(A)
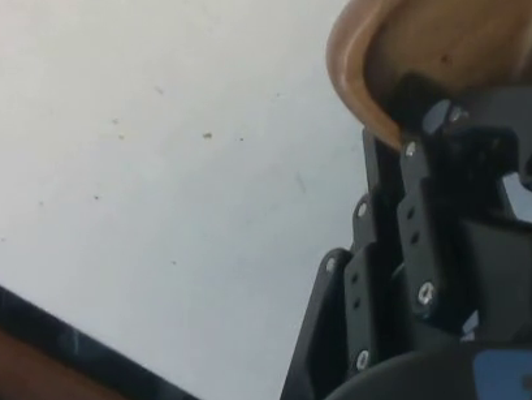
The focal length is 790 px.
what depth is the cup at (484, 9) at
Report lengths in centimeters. 22.8 cm.
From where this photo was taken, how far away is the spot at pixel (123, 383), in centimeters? Close to 83.9 cm.
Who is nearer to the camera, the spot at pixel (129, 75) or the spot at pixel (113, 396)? The spot at pixel (129, 75) sits closer.
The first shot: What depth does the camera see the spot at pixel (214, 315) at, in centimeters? The depth is 55.0 cm.
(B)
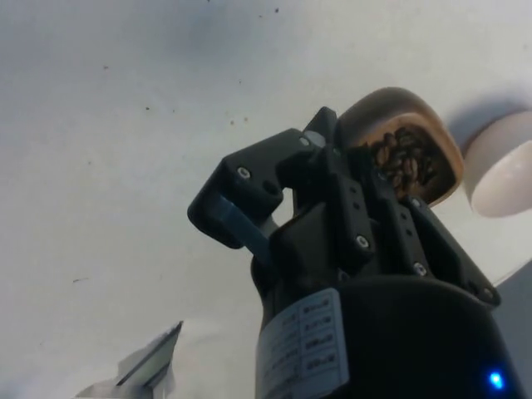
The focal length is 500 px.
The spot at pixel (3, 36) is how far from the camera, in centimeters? I'd estimate 30.8 cm.
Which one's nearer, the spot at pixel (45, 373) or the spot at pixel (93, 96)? The spot at pixel (93, 96) is closer to the camera.
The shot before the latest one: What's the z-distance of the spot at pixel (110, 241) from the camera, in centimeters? Roughly 51.1 cm from the viewpoint.
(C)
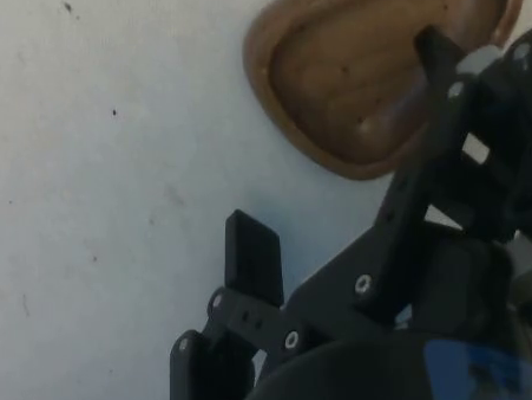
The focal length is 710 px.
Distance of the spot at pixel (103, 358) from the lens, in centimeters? Somewhere near 36.2 cm.
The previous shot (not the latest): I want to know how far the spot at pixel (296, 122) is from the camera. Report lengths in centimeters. The spot at pixel (296, 122) sits about 42.2 cm away.
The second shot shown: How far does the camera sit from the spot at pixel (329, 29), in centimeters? I'd say 36.3 cm.
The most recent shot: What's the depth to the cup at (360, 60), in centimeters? The depth is 25.8 cm.
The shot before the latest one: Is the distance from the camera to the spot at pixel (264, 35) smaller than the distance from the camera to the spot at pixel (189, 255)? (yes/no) Yes.
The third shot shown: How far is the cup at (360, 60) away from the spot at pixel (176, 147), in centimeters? Looks like 8.3 cm.
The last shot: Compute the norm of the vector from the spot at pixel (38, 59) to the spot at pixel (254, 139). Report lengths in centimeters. About 8.8 cm.
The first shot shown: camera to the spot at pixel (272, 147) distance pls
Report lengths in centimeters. Its depth is about 39.1 cm.
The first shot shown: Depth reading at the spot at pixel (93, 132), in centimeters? I'd estimate 42.5 cm.
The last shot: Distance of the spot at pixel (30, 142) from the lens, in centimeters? Estimated at 29.4 cm.
